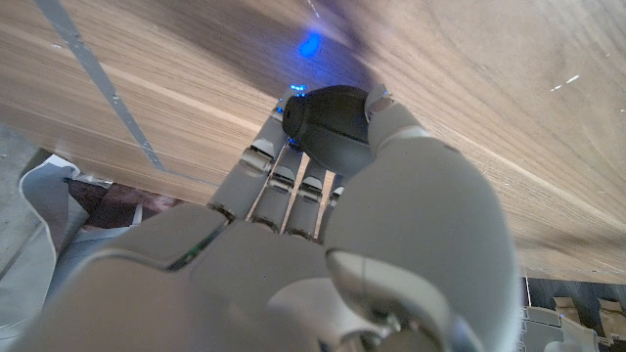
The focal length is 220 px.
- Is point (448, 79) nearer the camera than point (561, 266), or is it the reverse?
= point (448, 79)
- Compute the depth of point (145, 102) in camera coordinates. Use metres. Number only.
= 0.226
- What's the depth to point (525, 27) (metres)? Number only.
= 0.111
